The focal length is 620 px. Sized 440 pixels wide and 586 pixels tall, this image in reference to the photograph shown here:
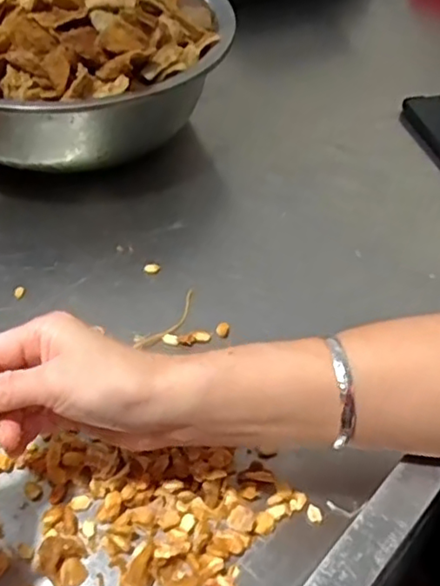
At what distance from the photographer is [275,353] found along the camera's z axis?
1.059ft

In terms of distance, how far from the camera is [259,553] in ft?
1.168

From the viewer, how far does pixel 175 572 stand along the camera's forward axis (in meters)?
0.344

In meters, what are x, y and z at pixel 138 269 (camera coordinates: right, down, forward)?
(-0.069, -0.019, 0.519)

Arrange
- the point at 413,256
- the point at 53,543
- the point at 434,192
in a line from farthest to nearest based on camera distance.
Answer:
the point at 434,192, the point at 413,256, the point at 53,543

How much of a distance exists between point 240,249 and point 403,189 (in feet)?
0.584

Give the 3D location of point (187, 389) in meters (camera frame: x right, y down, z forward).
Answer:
(-0.016, 0.048, 0.307)

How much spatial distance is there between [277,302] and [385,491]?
0.201 meters

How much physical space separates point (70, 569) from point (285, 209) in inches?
14.19

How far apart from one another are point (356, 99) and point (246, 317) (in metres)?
0.610

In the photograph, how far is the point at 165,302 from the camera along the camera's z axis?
0.495 meters

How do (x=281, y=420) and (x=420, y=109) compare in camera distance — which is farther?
(x=420, y=109)

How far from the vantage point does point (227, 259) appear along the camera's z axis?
0.545m

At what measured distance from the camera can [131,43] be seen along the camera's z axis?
21.55 inches

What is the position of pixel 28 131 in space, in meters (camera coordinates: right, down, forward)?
(-0.173, -0.146, 0.551)

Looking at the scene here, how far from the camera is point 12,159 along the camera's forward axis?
22.51 inches

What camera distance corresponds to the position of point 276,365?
0.317 m

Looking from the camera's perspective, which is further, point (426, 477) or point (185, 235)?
point (185, 235)

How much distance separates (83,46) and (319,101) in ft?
1.674

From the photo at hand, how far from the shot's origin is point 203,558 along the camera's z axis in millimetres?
346

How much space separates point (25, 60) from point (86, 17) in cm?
7.2

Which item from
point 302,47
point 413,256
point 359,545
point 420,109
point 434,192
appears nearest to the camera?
point 359,545

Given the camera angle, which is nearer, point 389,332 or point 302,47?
point 389,332
